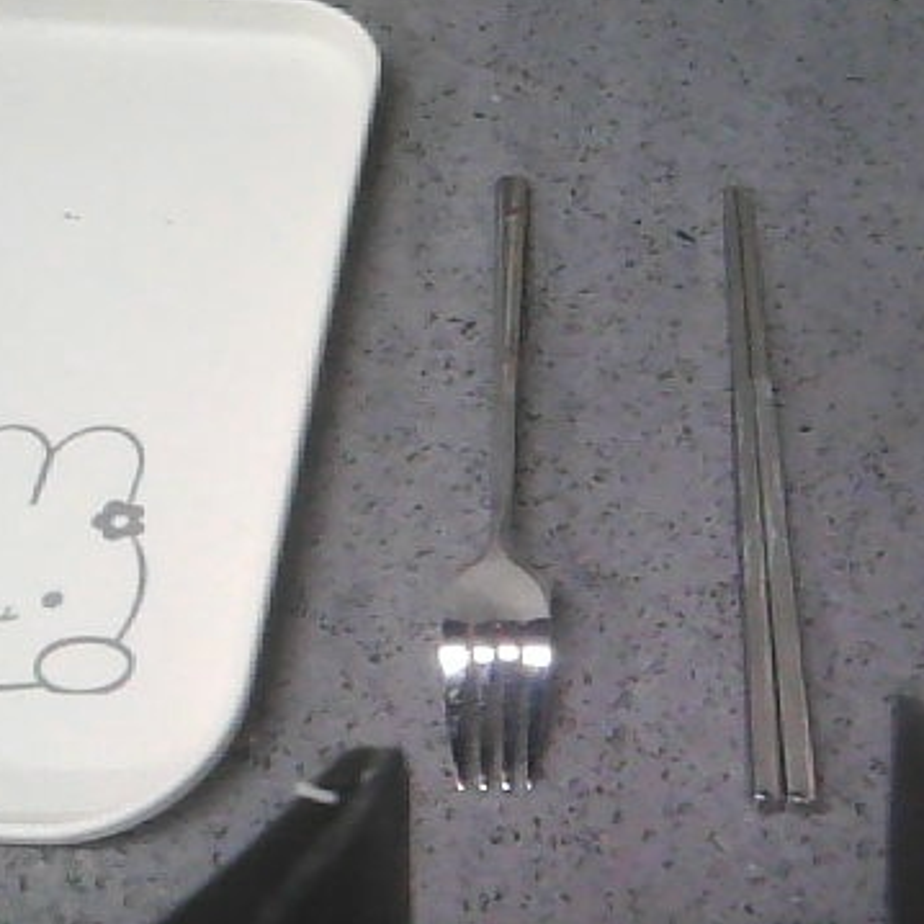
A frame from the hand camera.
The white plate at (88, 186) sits 31.1 centimetres from the gripper's fingertips.
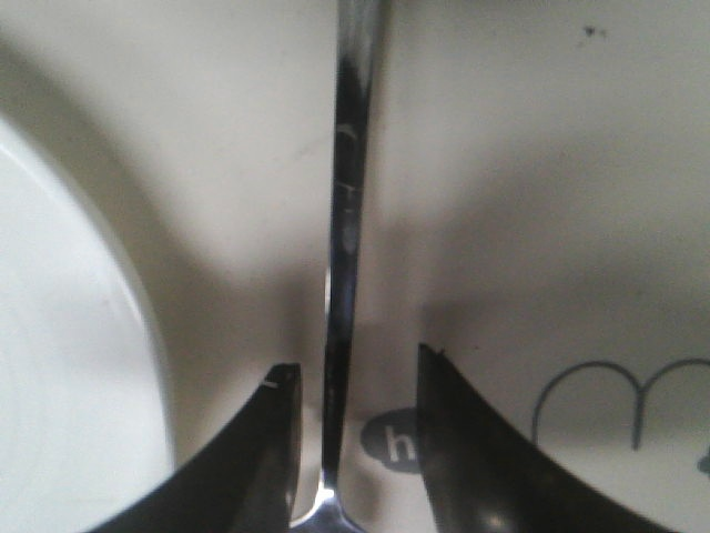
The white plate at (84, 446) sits 7.3 centimetres from the gripper's fingertips.
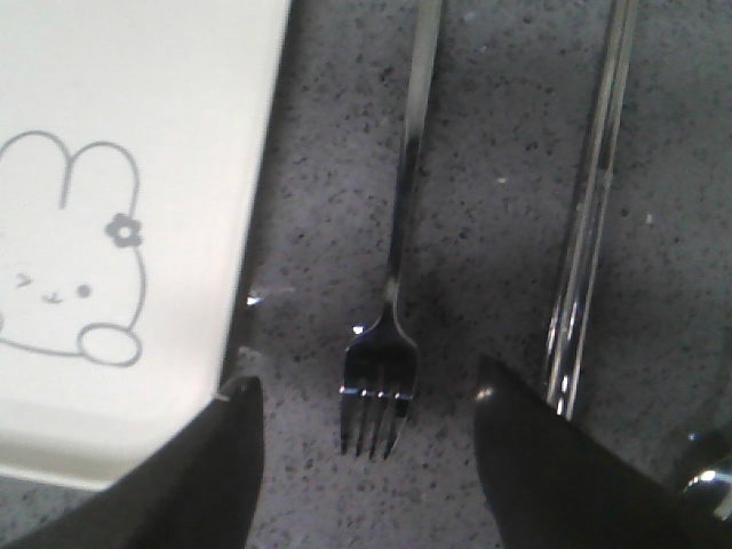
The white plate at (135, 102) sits 13.2 centimetres from the gripper's fingertips.
